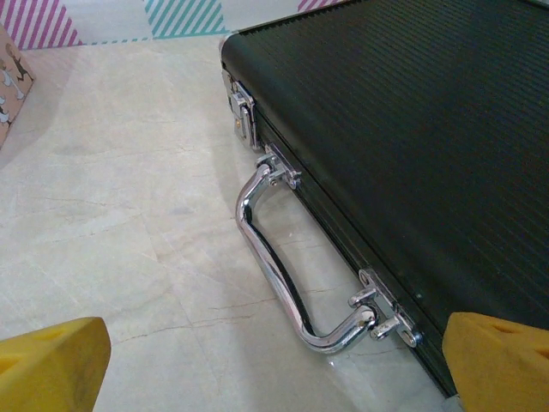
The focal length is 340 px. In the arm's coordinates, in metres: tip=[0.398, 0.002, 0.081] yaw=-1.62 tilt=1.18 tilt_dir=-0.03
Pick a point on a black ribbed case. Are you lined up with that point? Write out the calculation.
Black ribbed case: at (413, 129)
Spot straight below the gripper: (283, 394)
Error right in the image ≈ 0.062 m
Error up in the image ≈ 0.090 m
Image right, in the arm's axes = (cos(yaw), sin(yaw)) = (cos(-1.62), sin(-1.62)) = (-0.049, -0.999)
Image up, in the arm's axes = (-sin(yaw), cos(yaw)) = (0.999, -0.049)
Move = error right × image right + error up × image up = 0.062 × (-0.049, -0.999) + 0.090 × (0.999, -0.049) = (0.087, -0.066) m
Goal = tip + move = (0.398, 0.002) + (0.087, -0.066) = (0.485, -0.064) m
Distance to move = √(0.087² + (-0.066)²) = 0.109 m
Lined up (within 0.02 m)? 0.109 ≥ 0.02, so no
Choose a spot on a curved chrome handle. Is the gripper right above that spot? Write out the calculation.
Curved chrome handle: at (274, 257)
Spot straight below the gripper: (283, 394)
Error right in the image ≈ -0.003 m
Error up in the image ≈ 0.064 m
Image right, in the arm's axes = (cos(yaw), sin(yaw)) = (cos(-1.62), sin(-1.62)) = (-0.049, -0.999)
Image up, in the arm's axes = (-sin(yaw), cos(yaw)) = (0.999, -0.049)
Move = error right × image right + error up × image up = -0.003 × (-0.049, -0.999) + 0.064 × (0.999, -0.049) = (0.064, 0.000) m
Goal = tip + move = (0.398, 0.002) + (0.064, 0.000) = (0.462, 0.002) m
Distance to move = √(0.064² + 0.000²) = 0.064 m
Lined up (within 0.02 m)? 0.064 ≥ 0.02, so no
